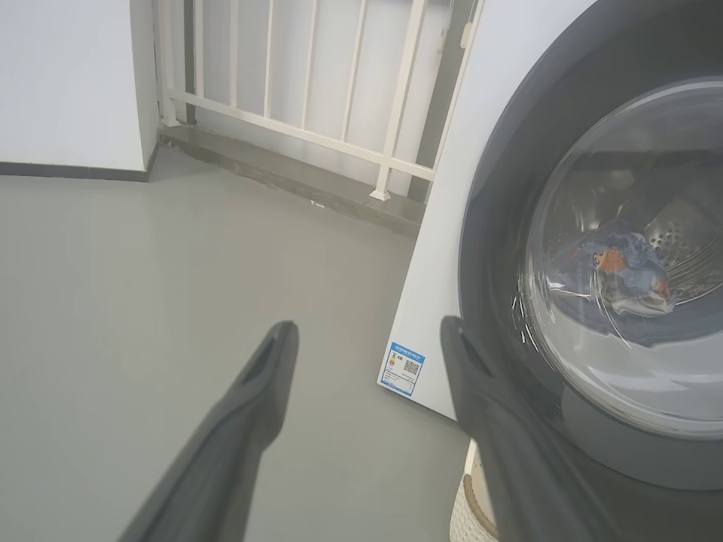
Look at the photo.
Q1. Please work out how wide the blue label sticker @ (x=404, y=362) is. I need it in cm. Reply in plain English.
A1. Something like 6.7 centimeters.

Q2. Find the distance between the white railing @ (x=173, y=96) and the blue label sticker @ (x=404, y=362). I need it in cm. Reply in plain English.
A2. It comes to 170.9 centimeters.

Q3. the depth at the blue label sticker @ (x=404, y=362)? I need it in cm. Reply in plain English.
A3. Approximately 68.4 centimeters.

